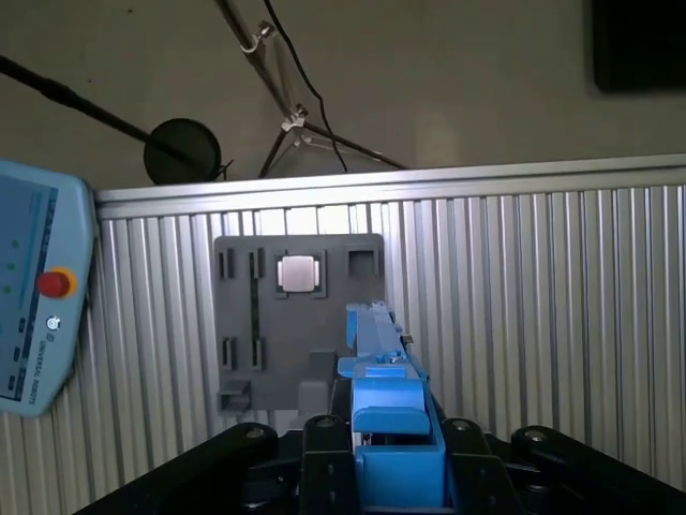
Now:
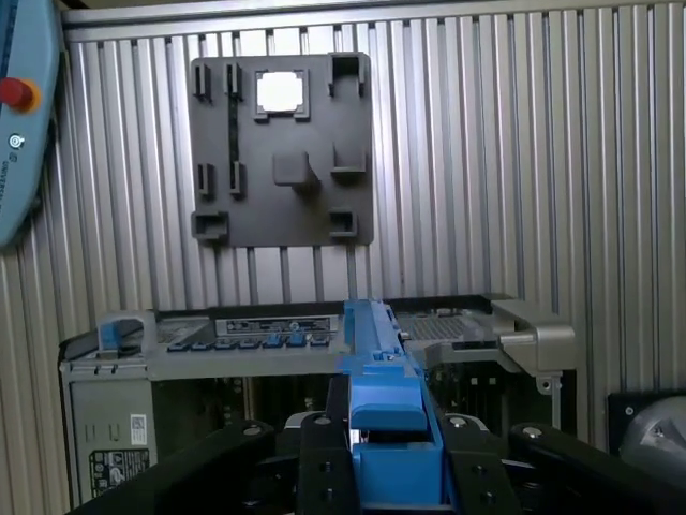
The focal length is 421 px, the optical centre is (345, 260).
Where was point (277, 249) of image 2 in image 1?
[295, 411]
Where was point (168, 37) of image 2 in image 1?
[192, 214]
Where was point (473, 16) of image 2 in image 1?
[480, 197]
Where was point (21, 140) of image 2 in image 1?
[58, 320]
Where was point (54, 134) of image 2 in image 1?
[86, 306]
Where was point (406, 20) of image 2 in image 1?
[417, 200]
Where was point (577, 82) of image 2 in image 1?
[578, 258]
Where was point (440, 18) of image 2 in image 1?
[449, 199]
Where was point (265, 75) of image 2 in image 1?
[285, 258]
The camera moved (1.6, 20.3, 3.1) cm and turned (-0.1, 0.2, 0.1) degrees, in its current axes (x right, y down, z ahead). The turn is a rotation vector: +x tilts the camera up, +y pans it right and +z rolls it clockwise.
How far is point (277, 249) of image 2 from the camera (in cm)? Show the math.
Same point in image 1: (295, 411)
Lens distortion: small
Without the rotation = (295, 411) rotated by (0.1, -0.2, -0.1) degrees = (294, 410)
Shift in y = 410 − 249 = 161 px
Pixels from centre = 410 − 260 = 150 px
Depth = (focal length × move down − pixels from centre × move ahead) ÷ shift = (421 × 20.3 − 150 × 3.1) ÷ 161 = (8546.3 − 465) ÷ 161 = 8081.3 ÷ 161 = 50.2 cm
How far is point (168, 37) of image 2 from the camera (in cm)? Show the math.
Same point in image 1: (192, 214)
Lens distortion: small
Without the rotation = (192, 214) rotated by (0.1, -0.2, -0.1) degrees = (190, 213)
Shift in y = 213 − 37 = 176 px
Pixels from centre = 213 − 260 = -47 px
Depth = (focal length × move down − pixels from centre × move ahead) ÷ shift = (421 × 20.3 − (-47) × 3.1) ÷ 176 = (8546.3 − (-145.7)) ÷ 176 = 8692 ÷ 176 = 49.4 cm
